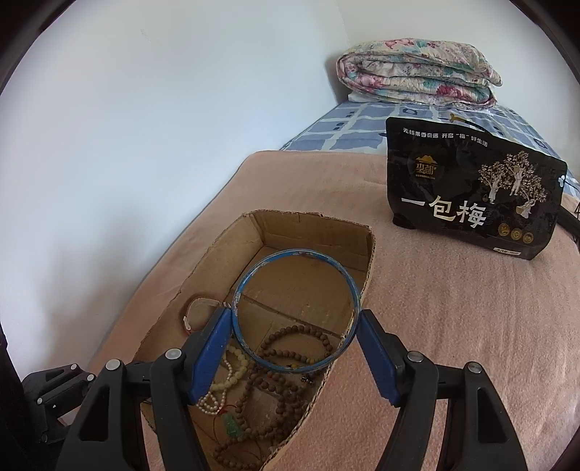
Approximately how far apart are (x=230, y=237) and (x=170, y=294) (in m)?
0.147

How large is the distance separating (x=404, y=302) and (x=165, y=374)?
21.6 cm

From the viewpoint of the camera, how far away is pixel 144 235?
35.7 cm

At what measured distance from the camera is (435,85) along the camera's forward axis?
0.580 m

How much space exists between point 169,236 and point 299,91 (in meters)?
0.638

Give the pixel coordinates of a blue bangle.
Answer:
(295, 308)

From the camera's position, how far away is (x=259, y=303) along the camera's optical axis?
0.251 metres

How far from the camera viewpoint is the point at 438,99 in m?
0.620

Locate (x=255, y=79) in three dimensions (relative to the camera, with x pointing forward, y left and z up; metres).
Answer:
(0.467, 0.097, 0.468)

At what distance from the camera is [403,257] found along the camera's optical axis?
242mm

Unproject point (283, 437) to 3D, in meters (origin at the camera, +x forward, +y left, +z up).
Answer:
(0.142, 0.007, -0.159)

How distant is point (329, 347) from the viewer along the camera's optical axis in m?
0.194

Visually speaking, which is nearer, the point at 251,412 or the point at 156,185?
the point at 251,412

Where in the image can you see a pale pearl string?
[221,391]

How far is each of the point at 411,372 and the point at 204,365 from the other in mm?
80

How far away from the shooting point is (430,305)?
0.192 metres

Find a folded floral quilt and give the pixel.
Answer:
[417,72]

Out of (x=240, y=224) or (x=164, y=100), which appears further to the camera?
(x=164, y=100)

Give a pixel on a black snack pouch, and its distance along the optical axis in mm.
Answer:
[471,195], 184 mm

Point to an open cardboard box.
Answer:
(366,253)

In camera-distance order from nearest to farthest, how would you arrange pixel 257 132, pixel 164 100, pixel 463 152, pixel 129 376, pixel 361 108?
pixel 129 376 < pixel 463 152 < pixel 164 100 < pixel 257 132 < pixel 361 108

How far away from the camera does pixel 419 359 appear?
0.070 meters
